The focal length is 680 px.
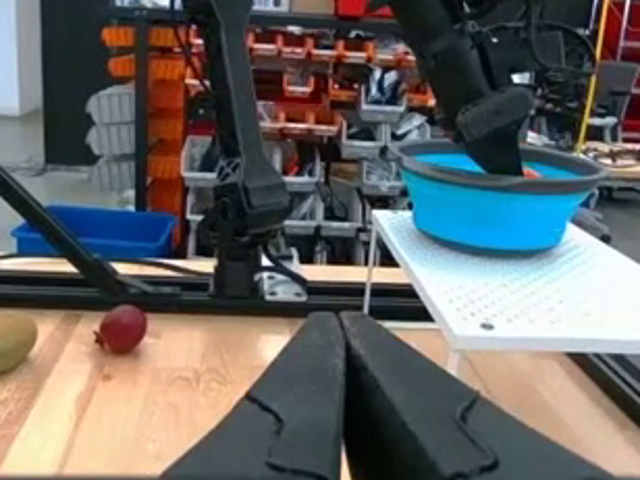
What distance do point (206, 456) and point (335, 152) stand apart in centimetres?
238.2

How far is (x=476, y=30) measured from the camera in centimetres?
56.0

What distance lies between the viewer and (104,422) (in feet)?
1.81

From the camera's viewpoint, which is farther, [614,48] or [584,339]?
[614,48]

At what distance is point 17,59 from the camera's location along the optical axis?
191.94 inches

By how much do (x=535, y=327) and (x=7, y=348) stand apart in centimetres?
45.9

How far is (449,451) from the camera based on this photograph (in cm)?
6.4

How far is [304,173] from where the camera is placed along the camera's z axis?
240.2cm

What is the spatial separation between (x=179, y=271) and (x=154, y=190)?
1.98 m

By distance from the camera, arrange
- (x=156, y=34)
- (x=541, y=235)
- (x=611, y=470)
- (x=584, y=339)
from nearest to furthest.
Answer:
(x=584, y=339), (x=611, y=470), (x=541, y=235), (x=156, y=34)

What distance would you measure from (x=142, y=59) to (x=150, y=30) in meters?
0.12

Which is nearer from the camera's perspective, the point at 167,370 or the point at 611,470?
the point at 611,470

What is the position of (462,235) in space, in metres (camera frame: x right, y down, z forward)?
(0.124, -0.004, 0.607)

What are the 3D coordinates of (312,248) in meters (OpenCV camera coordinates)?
(-0.032, 0.028, 2.382)

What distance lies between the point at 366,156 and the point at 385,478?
2264mm

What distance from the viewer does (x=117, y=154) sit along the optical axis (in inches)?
107.78

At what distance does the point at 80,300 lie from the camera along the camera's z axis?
2.469 ft

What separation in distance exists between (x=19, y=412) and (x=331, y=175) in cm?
195.1

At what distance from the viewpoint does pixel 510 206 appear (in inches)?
22.66

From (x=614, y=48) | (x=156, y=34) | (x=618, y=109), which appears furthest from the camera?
(x=614, y=48)

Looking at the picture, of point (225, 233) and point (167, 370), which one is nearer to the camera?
point (167, 370)

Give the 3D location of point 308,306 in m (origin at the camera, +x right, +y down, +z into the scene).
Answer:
(-0.016, 0.077, 0.790)

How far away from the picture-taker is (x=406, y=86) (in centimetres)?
236.0
